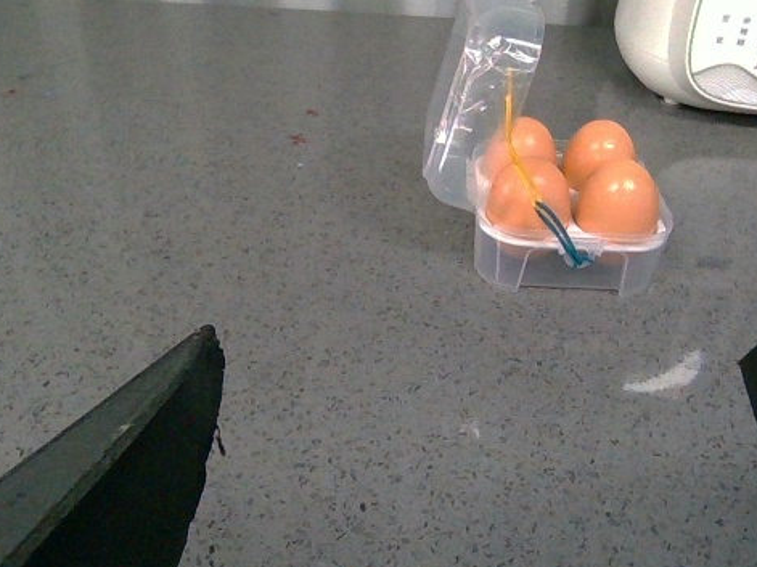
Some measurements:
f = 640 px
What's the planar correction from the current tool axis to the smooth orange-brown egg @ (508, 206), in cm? right: 3.2cm / down: 8.5cm
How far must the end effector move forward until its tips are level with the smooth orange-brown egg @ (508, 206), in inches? about 7.8in
